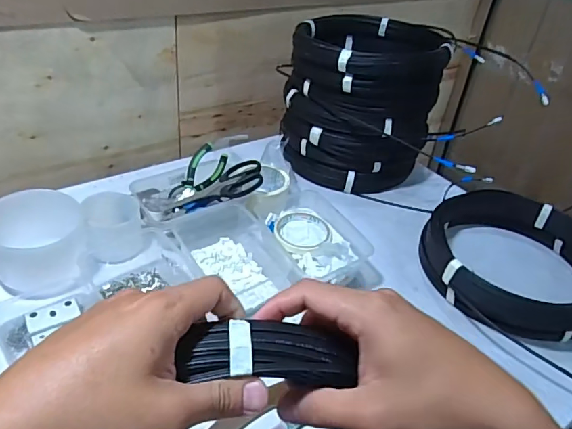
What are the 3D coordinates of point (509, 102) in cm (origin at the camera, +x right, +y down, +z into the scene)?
(67.4, -33.8, 142.7)

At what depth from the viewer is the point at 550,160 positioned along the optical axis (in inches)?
53.58

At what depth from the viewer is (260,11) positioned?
1.008 m

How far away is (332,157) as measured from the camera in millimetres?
874

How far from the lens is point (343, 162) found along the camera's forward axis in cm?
87.2

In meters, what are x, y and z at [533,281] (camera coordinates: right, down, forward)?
(0.403, 0.110, 0.771)

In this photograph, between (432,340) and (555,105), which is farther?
(555,105)

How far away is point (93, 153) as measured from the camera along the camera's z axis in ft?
3.134

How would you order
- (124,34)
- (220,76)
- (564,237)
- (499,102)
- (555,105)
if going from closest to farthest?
(564,237) < (124,34) < (220,76) < (555,105) < (499,102)

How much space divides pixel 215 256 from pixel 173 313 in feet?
1.523

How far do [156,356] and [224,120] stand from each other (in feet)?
3.050

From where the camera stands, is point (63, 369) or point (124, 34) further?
point (124, 34)

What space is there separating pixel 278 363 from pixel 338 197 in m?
0.625

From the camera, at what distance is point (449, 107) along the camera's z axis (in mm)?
1589

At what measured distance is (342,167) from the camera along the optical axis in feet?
2.883

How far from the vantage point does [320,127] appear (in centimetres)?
84.9

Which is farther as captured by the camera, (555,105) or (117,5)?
(555,105)

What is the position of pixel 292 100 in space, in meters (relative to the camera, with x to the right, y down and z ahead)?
(0.011, -0.212, 0.879)

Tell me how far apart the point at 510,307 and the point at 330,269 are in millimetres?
248

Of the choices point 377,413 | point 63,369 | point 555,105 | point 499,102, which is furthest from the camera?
point 499,102

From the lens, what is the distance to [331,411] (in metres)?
0.267

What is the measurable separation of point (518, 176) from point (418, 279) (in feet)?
3.015

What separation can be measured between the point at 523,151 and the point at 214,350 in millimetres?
1415
